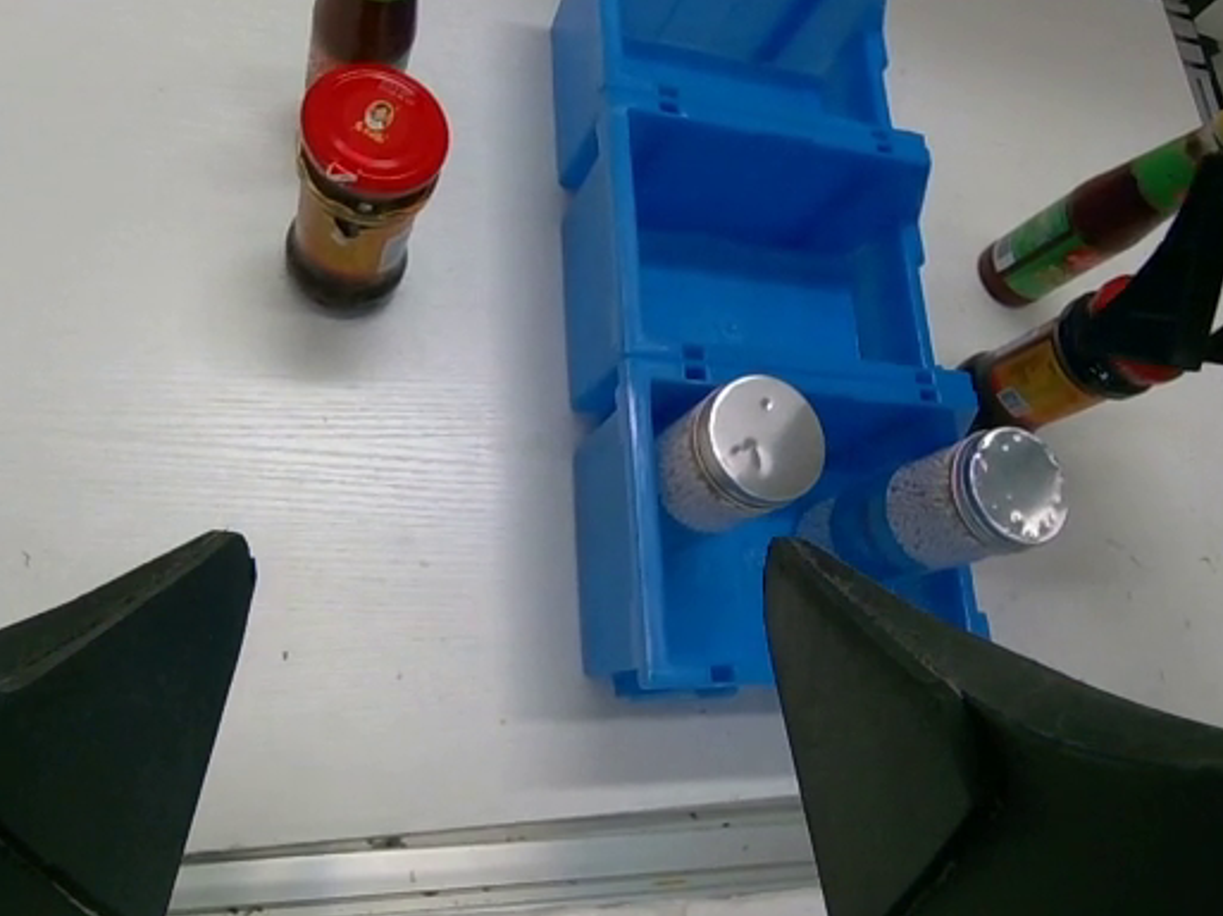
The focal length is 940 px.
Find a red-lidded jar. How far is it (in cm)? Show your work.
Location: (370, 125)
Endpoints: (300, 181), (431, 195)
Size in the image = sqrt((431 - 300)^2 + (195 - 181)^2) = 132 px
Physical size: about 5.9 cm
Distance from the camera = focal length * physical size / size in the image = 940 * 5.9 / 132 = 42.0 cm
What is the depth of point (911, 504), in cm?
46.4
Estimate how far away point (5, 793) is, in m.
0.085
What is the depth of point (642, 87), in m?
0.494
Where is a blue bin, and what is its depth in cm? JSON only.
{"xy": [704, 5], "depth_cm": 61.9}
